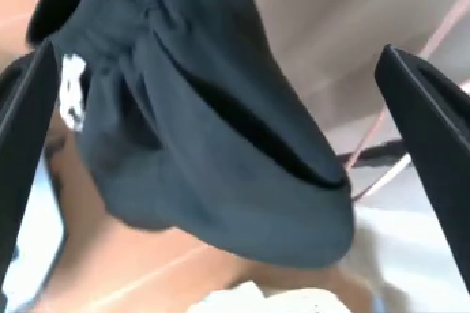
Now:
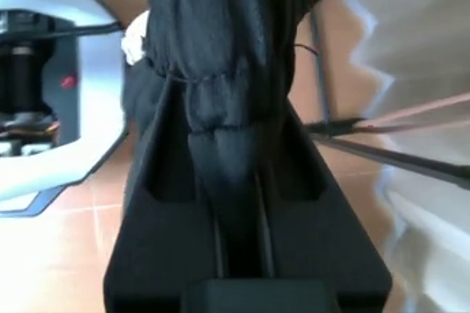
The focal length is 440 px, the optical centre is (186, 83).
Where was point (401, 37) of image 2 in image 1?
[283, 64]
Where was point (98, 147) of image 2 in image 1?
[42, 257]
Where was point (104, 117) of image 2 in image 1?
[39, 225]
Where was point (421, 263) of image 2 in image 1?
[371, 254]
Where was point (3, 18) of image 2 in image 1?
out of view
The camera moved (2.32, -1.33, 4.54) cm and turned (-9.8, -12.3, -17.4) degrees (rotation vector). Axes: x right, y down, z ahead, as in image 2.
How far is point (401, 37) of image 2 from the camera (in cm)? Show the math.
In image 1: (283, 64)
Lens distortion: small
Corrected for the turn = (283, 64) rotated by (9.8, 12.3, 17.4) degrees = (403, 32)
Disparity in y = 32 - 37 = -5 px, too small to triangulate
Depth ≈ 98.8 cm
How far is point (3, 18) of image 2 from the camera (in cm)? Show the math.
In image 1: out of view, so can't triangulate
Depth ≈ 101.2 cm
